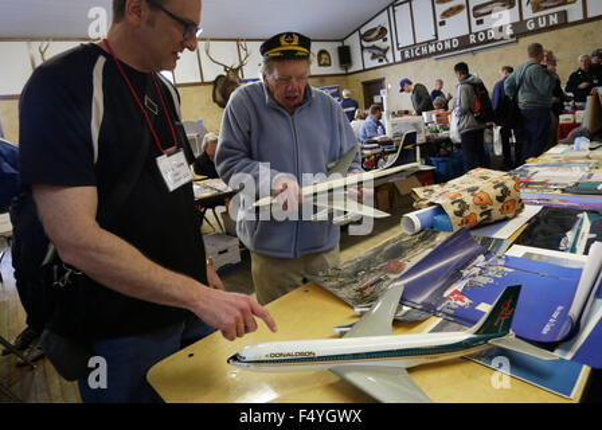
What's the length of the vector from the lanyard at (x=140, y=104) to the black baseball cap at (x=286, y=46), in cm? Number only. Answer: 68.8
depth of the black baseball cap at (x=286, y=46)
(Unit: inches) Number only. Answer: 69.2
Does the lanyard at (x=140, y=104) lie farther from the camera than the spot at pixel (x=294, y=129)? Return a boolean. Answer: False
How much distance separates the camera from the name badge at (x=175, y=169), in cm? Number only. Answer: 131.1
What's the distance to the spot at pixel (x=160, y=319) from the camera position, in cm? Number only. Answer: 127.1
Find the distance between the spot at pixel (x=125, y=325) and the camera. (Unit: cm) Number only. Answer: 123.2
